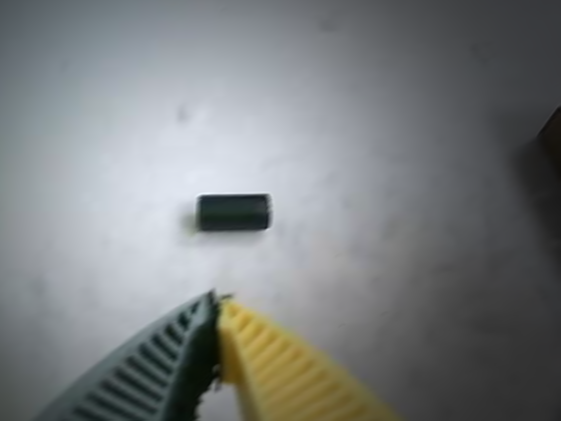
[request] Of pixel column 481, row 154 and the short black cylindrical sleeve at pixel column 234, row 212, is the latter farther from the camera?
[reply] No
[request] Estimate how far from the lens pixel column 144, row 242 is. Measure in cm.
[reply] 26.8
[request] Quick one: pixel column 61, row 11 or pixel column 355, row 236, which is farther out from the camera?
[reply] pixel column 61, row 11
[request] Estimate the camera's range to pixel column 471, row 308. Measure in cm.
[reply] 26.9
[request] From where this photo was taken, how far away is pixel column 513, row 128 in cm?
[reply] 35.3
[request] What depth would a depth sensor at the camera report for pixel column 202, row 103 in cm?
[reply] 33.4
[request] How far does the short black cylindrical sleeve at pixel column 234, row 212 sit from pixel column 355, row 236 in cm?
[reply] 6.6
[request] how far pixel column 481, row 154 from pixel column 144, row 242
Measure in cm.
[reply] 20.8
